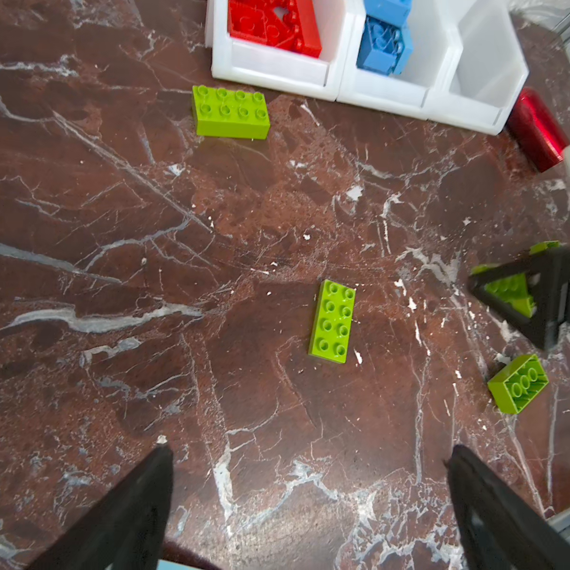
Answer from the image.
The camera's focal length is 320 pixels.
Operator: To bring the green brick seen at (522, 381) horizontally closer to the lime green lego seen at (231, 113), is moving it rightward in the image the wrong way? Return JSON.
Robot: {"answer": "yes"}
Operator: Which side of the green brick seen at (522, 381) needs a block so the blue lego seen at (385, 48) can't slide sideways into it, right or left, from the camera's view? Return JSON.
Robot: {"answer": "left"}
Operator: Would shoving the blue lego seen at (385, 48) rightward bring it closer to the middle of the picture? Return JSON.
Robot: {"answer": "no"}
